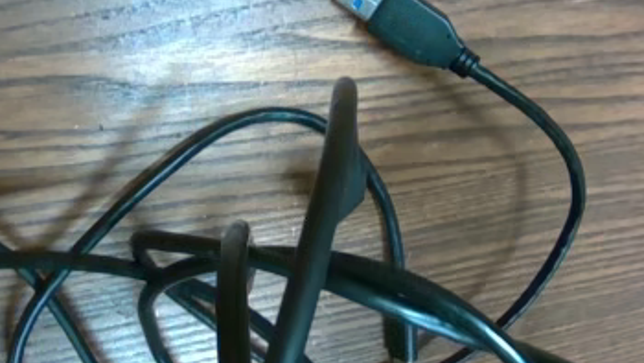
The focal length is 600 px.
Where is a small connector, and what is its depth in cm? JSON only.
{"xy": [403, 19], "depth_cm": 18.5}
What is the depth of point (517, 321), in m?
0.25
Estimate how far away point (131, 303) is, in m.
0.20
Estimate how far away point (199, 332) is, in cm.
20.7
